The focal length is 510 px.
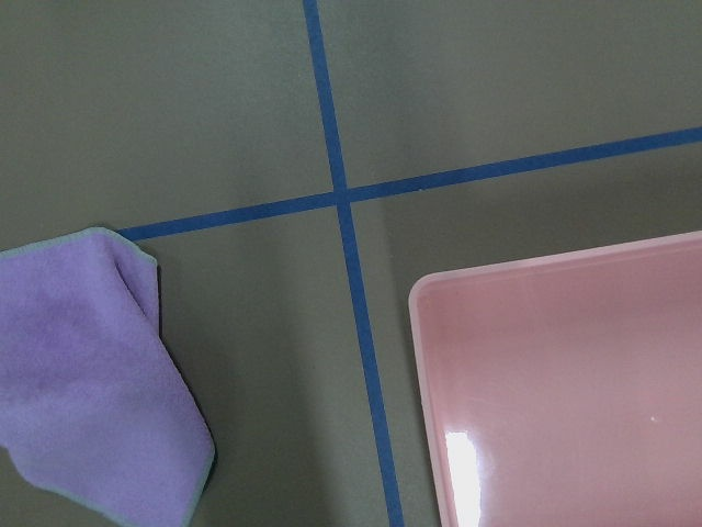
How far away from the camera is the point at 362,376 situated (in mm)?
363

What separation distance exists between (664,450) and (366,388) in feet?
0.682

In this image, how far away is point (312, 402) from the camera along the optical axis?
0.365 meters

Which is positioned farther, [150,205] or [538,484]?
[150,205]

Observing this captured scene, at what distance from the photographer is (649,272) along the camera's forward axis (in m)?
0.354

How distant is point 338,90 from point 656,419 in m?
0.322

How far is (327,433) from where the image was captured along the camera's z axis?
1.191ft

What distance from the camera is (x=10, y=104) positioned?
383 millimetres

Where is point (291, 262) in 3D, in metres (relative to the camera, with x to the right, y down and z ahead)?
(-0.045, 0.001, 0.369)

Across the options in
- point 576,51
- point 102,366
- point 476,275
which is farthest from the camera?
point 576,51

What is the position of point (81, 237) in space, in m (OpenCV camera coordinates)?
(-0.199, -0.018, 0.372)

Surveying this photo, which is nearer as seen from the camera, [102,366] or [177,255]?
[102,366]

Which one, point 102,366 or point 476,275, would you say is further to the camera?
point 102,366

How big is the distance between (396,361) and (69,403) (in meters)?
0.221

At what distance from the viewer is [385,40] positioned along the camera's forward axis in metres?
0.373

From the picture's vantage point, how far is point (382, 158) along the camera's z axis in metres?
0.369

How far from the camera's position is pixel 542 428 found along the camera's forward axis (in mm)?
352

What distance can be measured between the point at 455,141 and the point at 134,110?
0.785 ft

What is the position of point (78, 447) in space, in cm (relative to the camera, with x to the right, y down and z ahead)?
(-18.6, 12.6, 34.4)

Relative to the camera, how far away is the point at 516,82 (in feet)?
1.205

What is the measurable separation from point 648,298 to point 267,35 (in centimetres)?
33.3

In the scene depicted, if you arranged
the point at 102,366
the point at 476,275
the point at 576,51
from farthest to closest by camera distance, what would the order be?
1. the point at 576,51
2. the point at 102,366
3. the point at 476,275

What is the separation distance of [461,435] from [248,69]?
306 millimetres
